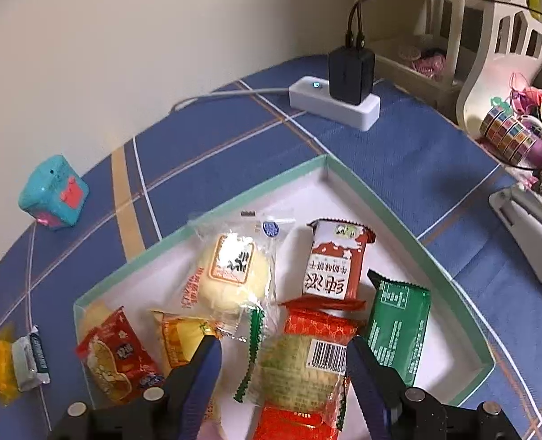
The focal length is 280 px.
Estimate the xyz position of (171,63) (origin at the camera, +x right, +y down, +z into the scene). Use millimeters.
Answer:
(-154, -253, 364)

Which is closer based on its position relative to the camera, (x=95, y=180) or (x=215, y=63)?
(x=95, y=180)

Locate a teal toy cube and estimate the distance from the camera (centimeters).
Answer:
(52, 196), 27.9 centimeters

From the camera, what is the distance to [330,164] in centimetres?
25.4

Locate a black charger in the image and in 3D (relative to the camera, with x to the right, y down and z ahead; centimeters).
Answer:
(337, 94), at (7.6, -15.3, 29.8)

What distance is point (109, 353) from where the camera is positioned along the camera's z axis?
0.164 metres

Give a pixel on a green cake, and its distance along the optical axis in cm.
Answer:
(303,369), 14.5 cm

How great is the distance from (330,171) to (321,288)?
124 mm

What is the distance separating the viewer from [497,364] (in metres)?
0.141

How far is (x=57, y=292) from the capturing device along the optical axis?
262mm

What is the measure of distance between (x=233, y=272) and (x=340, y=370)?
0.093 meters

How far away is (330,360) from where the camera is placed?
5.72 inches

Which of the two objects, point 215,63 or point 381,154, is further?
point 215,63

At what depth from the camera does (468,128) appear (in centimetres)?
30.0

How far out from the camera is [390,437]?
0.051 metres

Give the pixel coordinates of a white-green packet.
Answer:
(32, 361)

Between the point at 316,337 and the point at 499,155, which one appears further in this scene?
the point at 499,155

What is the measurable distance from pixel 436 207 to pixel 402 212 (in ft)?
0.125

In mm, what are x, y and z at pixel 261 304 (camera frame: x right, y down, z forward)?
(-7, 57, 179)

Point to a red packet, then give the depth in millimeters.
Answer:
(294, 432), 143 millimeters

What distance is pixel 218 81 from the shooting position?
16.80 inches

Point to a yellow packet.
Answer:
(3,369)

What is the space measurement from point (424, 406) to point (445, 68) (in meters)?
0.460
